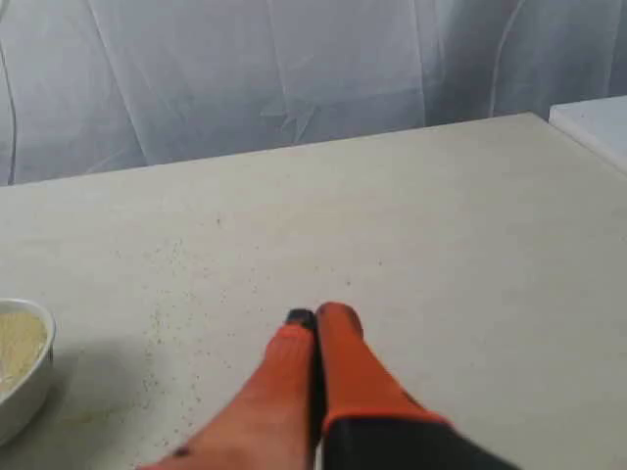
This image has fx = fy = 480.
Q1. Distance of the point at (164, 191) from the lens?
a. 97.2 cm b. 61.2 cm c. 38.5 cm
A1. b. 61.2 cm

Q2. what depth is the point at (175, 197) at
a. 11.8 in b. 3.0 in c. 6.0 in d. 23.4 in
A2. d. 23.4 in

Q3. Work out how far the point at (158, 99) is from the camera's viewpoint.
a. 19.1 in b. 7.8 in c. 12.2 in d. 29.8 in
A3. d. 29.8 in

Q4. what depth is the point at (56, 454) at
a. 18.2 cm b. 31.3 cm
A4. b. 31.3 cm

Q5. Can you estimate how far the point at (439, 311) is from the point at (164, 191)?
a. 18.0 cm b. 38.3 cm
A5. b. 38.3 cm

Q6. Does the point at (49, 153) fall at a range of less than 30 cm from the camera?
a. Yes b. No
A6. b. No

